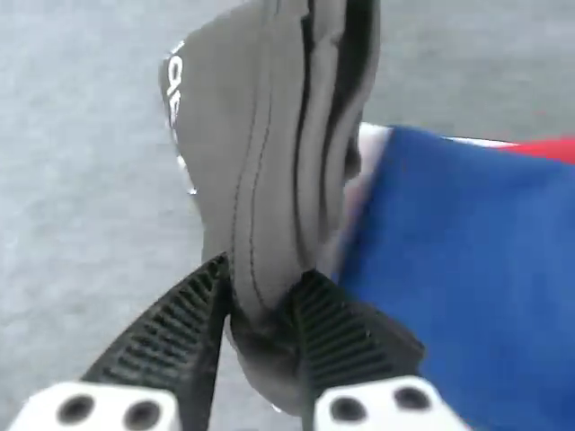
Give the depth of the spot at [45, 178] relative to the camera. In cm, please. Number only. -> 27.8
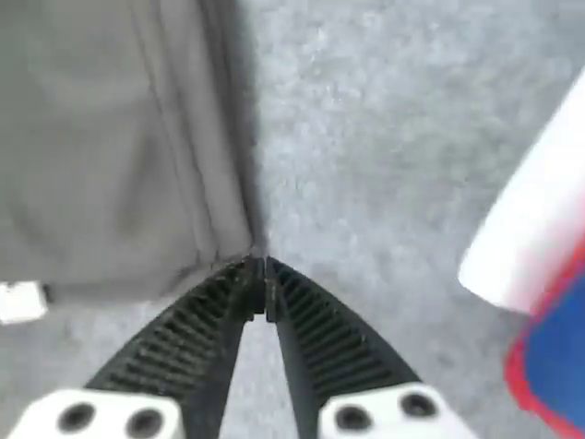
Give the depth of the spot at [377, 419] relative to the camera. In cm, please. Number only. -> 7.3
